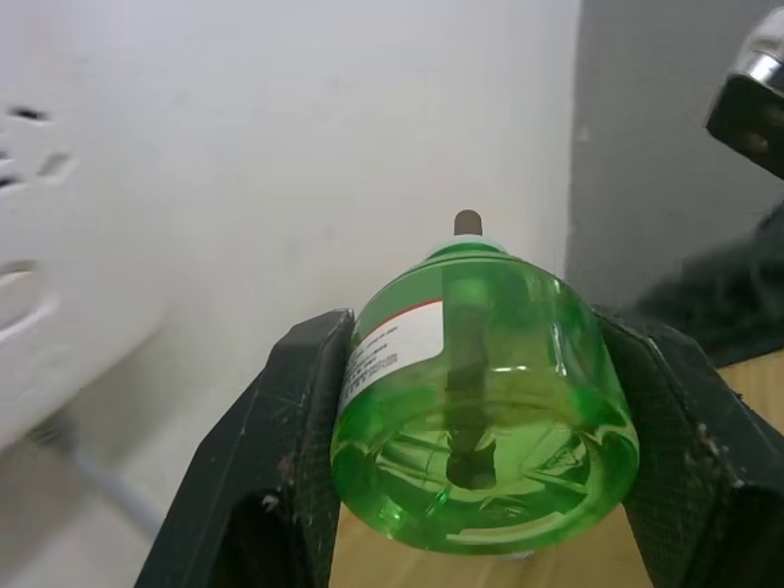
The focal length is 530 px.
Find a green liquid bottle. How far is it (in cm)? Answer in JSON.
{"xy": [484, 438], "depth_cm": 7.0}
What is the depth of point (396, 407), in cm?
6.8
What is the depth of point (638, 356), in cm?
7.4
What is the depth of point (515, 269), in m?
0.08
